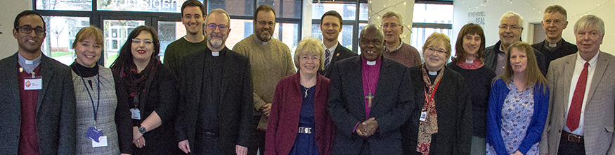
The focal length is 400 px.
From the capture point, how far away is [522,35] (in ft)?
27.4

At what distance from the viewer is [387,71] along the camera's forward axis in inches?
106

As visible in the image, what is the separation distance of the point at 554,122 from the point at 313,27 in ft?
26.5

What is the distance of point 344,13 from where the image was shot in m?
11.1

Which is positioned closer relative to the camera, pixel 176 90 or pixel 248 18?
pixel 176 90

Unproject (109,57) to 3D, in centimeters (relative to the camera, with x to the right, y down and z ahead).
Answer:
(-461, -47, 920)

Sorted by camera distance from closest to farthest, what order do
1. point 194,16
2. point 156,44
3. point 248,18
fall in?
point 156,44 → point 194,16 → point 248,18

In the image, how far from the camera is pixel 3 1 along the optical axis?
4785 mm

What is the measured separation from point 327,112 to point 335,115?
0.55ft

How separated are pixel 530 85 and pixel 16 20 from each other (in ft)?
11.3

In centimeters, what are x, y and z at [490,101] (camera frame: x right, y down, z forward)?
(136, 18, 295)

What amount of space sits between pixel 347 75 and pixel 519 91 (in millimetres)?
1300

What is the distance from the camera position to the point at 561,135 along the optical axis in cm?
303

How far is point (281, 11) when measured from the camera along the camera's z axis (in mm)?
10070

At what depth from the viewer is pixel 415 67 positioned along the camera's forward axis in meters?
2.96

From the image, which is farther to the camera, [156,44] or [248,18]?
[248,18]

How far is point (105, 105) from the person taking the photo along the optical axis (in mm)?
2555

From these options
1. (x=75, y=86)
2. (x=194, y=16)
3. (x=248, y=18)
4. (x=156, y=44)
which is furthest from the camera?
(x=248, y=18)

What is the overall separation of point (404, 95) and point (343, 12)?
8678mm

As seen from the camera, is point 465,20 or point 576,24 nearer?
point 576,24

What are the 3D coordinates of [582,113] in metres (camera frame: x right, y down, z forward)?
(2.05, 0.27, 2.96)

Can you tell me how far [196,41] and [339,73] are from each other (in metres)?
1.52

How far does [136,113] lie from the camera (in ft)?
9.18
